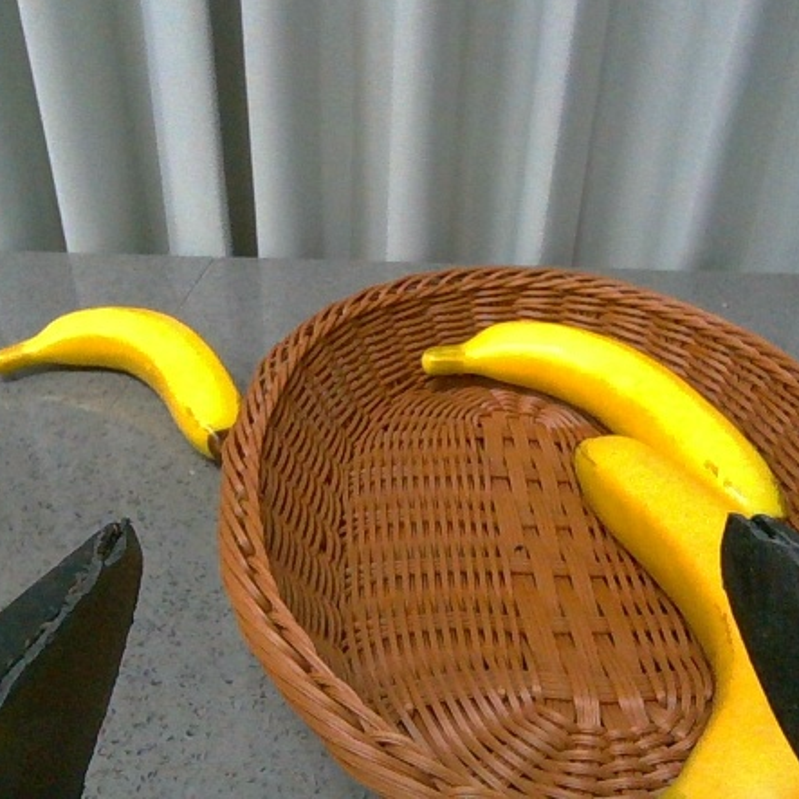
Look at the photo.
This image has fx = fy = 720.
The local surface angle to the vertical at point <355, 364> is 22 deg.
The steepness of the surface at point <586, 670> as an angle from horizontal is 2 deg.
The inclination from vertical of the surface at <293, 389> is 17 deg.
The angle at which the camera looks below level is 32 deg.
